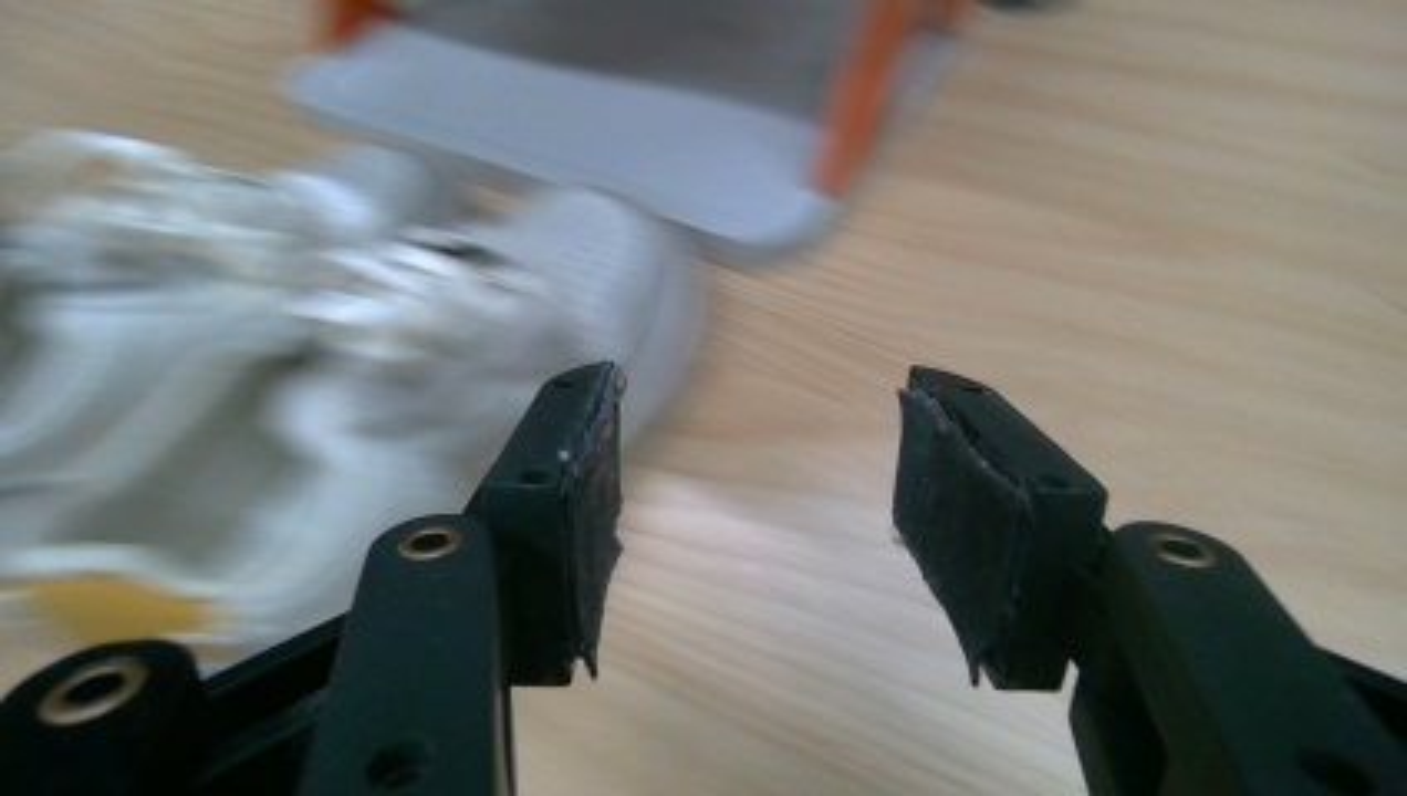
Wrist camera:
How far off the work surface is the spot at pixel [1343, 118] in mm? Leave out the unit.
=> 0
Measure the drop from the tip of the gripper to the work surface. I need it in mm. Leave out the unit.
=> 69
